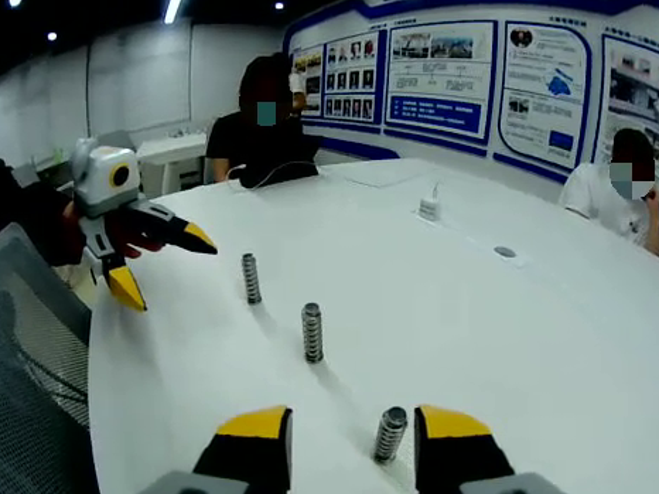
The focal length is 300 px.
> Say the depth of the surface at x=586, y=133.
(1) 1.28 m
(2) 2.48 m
(1)
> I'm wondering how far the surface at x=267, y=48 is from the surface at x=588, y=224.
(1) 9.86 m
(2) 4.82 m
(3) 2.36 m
(2)
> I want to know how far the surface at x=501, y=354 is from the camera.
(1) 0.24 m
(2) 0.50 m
(1)
